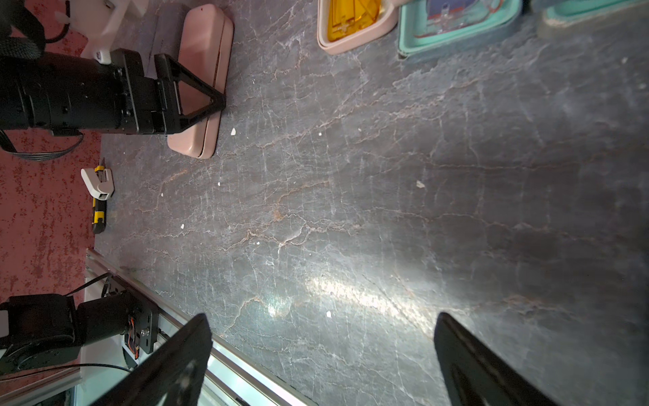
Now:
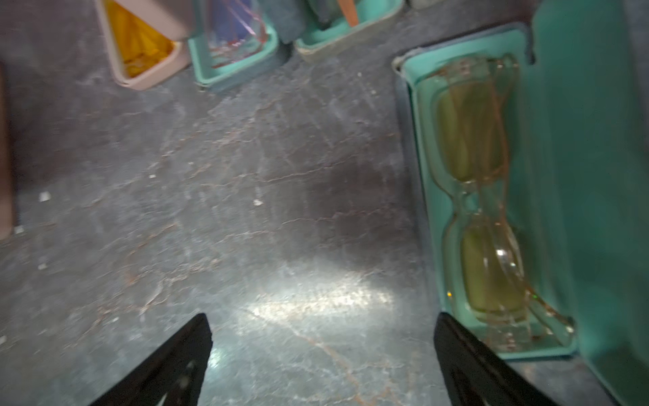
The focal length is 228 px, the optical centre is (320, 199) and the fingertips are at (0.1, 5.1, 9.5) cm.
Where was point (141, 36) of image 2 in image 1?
[355, 1]
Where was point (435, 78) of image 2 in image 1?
out of view
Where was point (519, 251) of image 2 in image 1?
out of view
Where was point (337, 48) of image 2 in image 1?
[602, 23]
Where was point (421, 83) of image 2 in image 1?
out of view
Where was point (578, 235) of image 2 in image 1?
out of view
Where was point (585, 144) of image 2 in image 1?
out of view
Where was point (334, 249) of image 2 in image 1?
[504, 263]
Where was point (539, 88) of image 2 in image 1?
out of view
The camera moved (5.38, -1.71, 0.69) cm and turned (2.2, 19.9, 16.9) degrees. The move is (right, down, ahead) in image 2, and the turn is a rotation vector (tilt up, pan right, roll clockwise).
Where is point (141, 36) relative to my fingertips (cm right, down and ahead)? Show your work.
Match in image 1: (355, 1)
Lens distortion: small
With the camera's turn undone = (355, 1) rotated by (-2.2, -19.9, -16.9) degrees = (217, 16)
Parallax in x = 217 − 141 = 76 px
Pixels from centre = 217 − 320 = -103 px
Depth = (focal length × move right − pixels from centre × move ahead) / parallax = (228 × 5.38 − (-103) × 0.69) / 76 = (1226.64 − (-71.07)) / 76 = 1297.71 / 76 = 17.1 cm
Right of the camera ≈ -13.5 cm
Down from the camera ≈ -11.4 cm
Offset = (right, down, depth) − fingertips = (-13.5, -11.4, 17.1) − (0.1, 5.1, 9.5) = (-13.6, -16.5, 7.6) cm
Between the fingers? no
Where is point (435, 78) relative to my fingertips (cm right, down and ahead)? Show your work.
Match in image 1: out of view, so can't triangulate
Depth by eye ≈ 12.9 cm
Right of the camera ≈ 6.5 cm
Down from the camera ≈ -6.4 cm
Offset = (right, down, depth) − fingertips = (6.5, -6.4, 12.9) − (0.1, 5.1, 9.5) = (6.4, -11.5, 3.4) cm
Between the fingers? no
